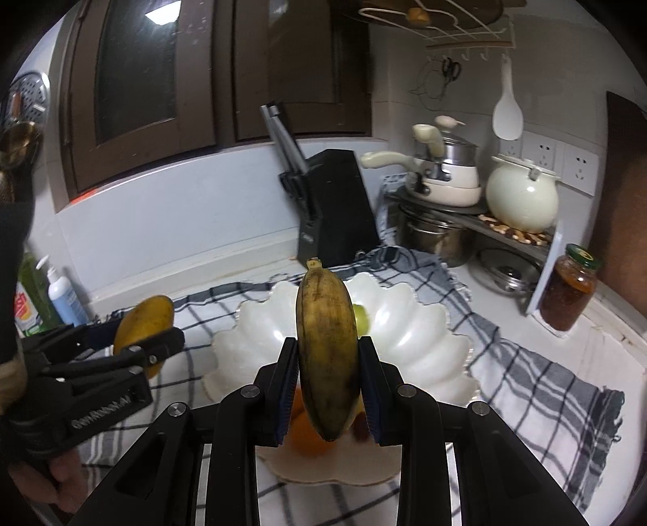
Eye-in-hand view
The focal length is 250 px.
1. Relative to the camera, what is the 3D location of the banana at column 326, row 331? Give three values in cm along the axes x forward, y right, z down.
(10.5, 0.0, 2.3)
